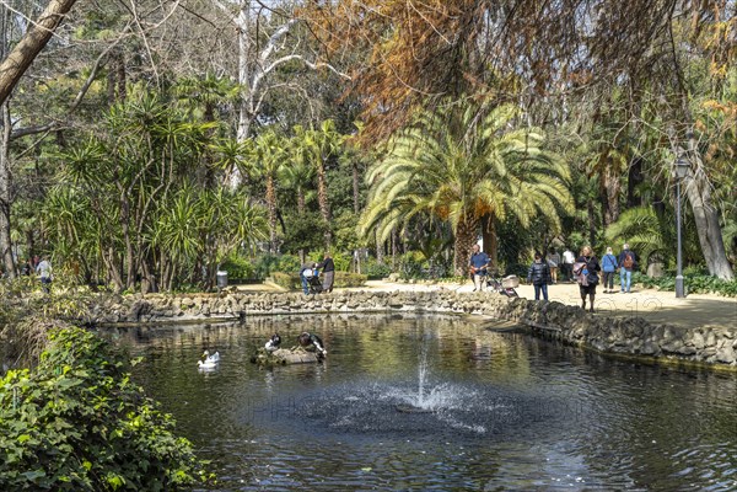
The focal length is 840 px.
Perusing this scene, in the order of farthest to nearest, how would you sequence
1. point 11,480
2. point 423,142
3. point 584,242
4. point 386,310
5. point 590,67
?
point 584,242 → point 423,142 → point 386,310 → point 590,67 → point 11,480

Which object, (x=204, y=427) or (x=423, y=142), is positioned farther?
(x=423, y=142)

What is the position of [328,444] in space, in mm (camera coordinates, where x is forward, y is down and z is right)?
(9852, 2317, -466)

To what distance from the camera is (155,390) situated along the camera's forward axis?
13070 millimetres

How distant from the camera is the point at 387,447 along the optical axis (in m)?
9.74

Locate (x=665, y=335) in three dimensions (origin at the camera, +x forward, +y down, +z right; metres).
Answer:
(15.56, 1.64, 5.47)

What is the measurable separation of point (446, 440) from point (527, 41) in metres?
4.70

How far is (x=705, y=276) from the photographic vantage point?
90.1 feet

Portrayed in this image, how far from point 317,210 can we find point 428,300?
27707 millimetres

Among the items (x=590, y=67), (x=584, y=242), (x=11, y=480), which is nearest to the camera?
(x=11, y=480)

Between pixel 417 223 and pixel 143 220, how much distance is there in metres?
20.4

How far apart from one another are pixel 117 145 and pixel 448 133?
17406mm

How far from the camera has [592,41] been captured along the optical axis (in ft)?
32.6

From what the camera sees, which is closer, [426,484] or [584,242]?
[426,484]

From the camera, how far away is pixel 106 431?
6133 mm

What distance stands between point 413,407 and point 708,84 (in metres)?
6.52

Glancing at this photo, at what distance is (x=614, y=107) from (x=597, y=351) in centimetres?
841

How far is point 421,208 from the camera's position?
33031mm

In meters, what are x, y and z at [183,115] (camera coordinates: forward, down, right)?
(28.75, -4.46, -6.30)

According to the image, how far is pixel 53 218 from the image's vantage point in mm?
26328

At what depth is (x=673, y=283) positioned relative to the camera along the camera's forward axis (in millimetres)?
27250

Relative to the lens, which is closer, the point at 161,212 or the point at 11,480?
the point at 11,480

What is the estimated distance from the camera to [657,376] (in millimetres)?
13938
